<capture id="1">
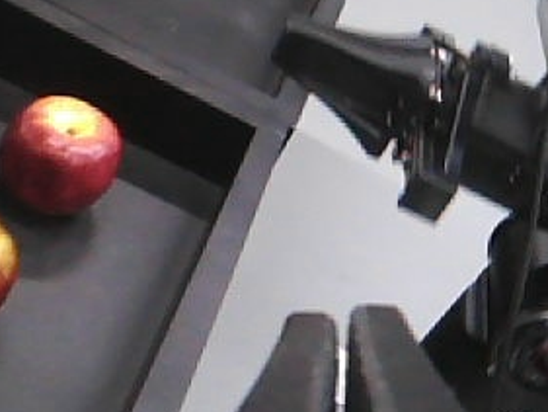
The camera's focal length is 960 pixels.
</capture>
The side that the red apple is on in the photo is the left.
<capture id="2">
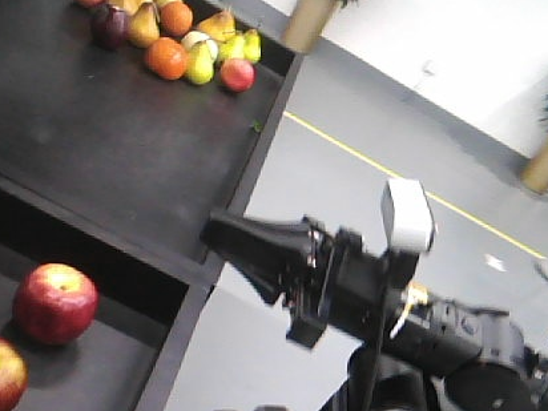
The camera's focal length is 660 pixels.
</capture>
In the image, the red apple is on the left.
